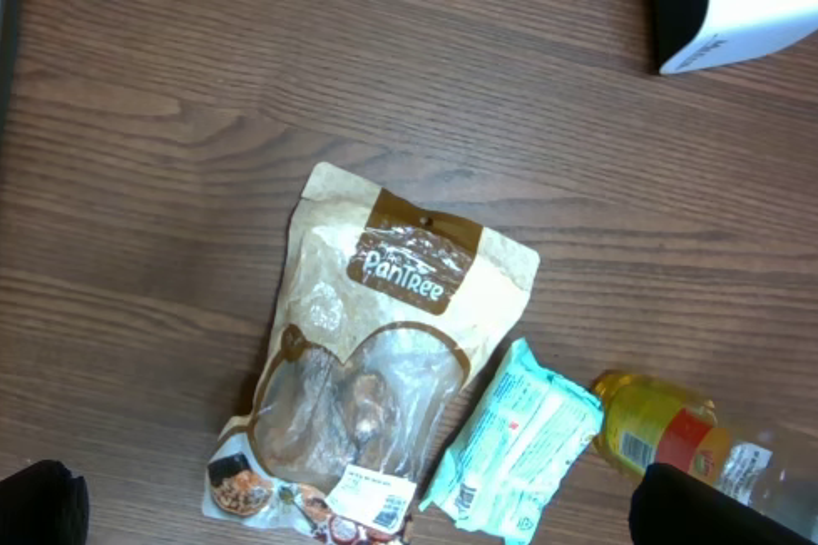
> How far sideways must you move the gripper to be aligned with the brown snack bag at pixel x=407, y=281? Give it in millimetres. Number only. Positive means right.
+41
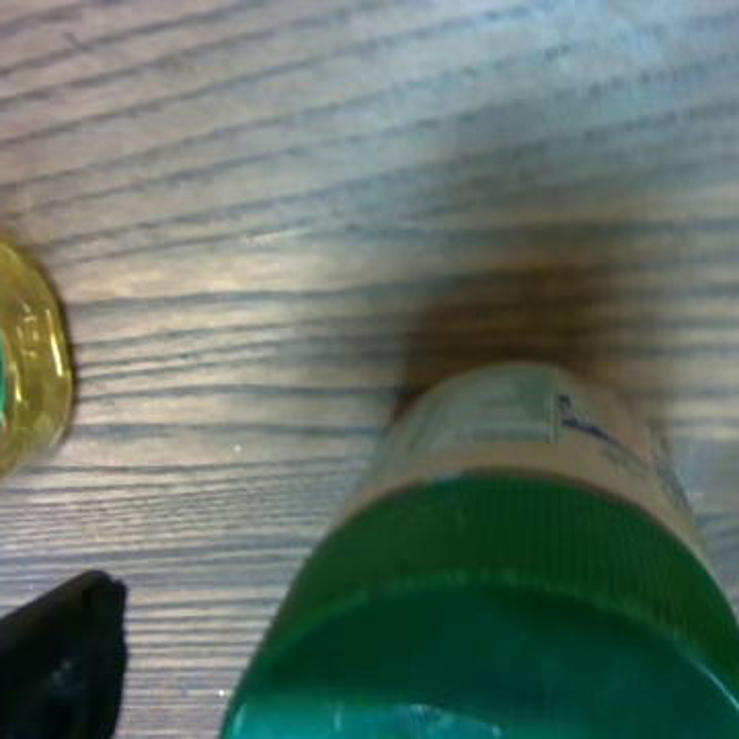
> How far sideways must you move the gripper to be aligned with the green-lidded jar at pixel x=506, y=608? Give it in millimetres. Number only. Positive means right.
+4
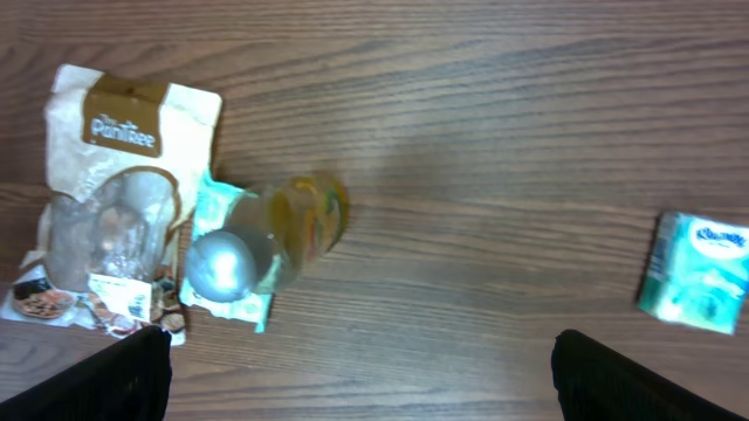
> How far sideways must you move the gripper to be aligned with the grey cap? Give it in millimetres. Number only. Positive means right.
-57
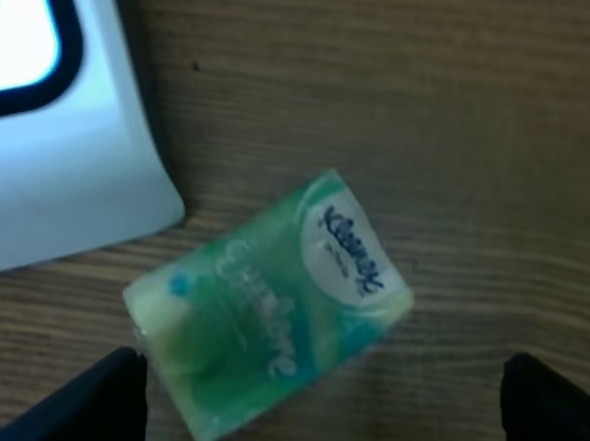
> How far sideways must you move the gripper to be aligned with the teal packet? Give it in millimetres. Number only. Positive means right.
-21
